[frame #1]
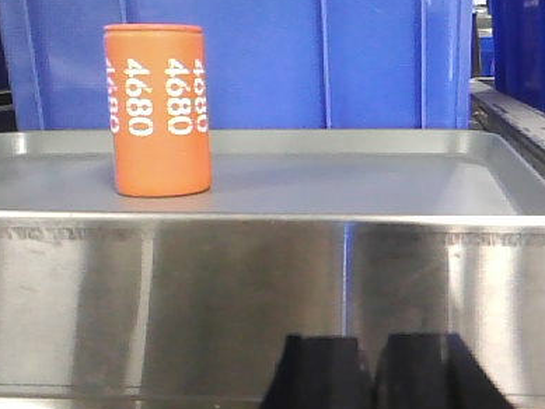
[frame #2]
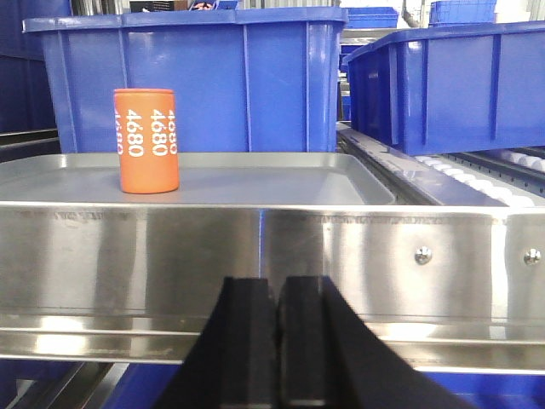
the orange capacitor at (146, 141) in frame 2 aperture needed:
45mm.
